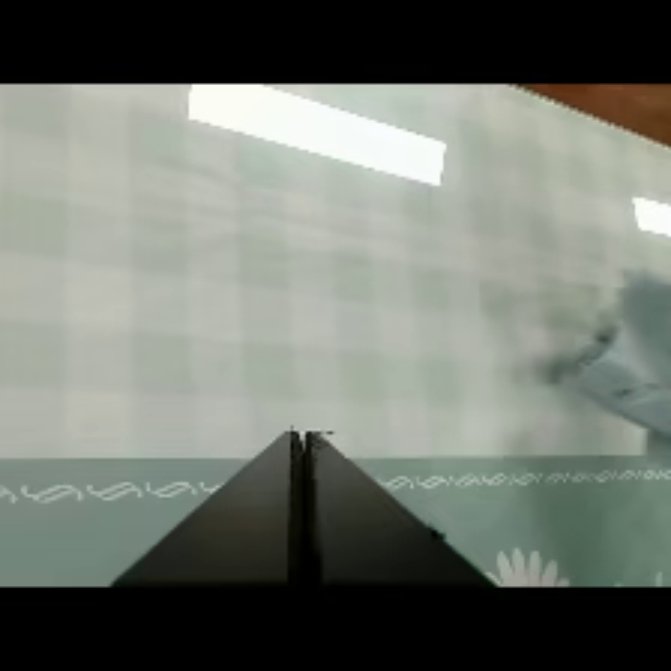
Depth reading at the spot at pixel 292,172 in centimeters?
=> 53.3
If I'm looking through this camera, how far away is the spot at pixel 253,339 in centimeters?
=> 47.9
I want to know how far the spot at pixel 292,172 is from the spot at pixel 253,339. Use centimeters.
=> 13.8
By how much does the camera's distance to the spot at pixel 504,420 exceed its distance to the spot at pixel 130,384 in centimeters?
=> 15.9
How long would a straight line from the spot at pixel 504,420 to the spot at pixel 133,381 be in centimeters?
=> 30.9
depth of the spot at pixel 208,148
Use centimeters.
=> 49.9
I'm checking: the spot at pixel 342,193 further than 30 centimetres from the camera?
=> Yes.
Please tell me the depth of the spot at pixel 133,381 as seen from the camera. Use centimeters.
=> 42.8
